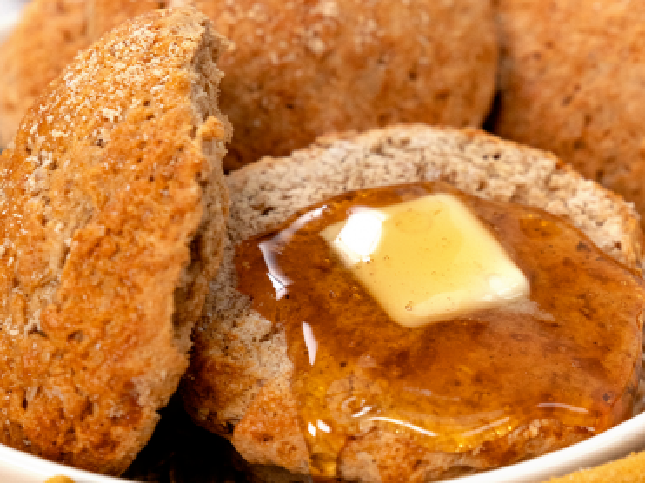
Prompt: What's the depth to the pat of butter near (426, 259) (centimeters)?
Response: Close to 21.7 centimeters.

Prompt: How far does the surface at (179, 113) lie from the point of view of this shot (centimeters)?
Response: 19.7 centimeters or so.

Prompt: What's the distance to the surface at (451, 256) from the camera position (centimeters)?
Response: The surface at (451, 256) sits about 21.8 centimeters away.

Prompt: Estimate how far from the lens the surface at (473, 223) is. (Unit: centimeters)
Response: It's roughly 22.4 centimeters from the lens.

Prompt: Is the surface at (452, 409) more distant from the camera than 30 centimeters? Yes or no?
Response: No.

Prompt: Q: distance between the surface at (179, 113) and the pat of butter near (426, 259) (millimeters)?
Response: Close to 44 millimeters.

